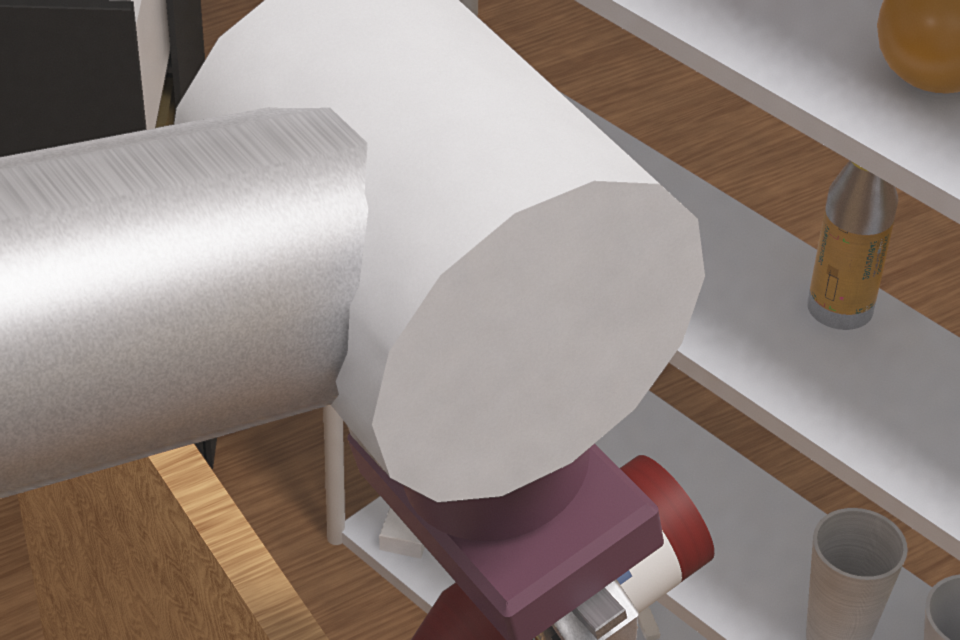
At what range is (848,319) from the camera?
1.469 m

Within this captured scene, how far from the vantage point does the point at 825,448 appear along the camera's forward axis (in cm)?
139.0

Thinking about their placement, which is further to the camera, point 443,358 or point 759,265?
point 759,265

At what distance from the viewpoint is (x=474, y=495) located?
1.814 ft

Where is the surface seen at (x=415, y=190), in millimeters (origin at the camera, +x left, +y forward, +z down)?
(16, 505, -32)

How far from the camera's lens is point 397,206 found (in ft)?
1.654

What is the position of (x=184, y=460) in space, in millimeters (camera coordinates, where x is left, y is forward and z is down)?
(126, 869, 60)

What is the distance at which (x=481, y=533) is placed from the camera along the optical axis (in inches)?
24.67

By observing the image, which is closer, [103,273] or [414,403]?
[103,273]

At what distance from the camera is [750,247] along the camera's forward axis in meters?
1.540

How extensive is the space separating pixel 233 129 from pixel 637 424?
1.265 meters

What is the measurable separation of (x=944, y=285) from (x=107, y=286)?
1.933 m

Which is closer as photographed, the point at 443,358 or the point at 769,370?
the point at 443,358

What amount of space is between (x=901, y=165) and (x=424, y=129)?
0.746 m

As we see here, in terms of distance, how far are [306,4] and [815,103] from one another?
74.7cm

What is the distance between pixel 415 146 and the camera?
0.512 metres

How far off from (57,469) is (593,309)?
144mm

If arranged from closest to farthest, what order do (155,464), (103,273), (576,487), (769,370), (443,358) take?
(103,273)
(443,358)
(576,487)
(155,464)
(769,370)

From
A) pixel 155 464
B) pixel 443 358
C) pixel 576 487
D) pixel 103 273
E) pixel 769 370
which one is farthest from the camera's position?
pixel 769 370

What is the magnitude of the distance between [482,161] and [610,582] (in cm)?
18.7

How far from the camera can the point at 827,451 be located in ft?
4.553

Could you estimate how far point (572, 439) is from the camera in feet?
1.848

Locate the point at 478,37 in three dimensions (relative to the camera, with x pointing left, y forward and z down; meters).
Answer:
(0.000, 0.553, -0.077)
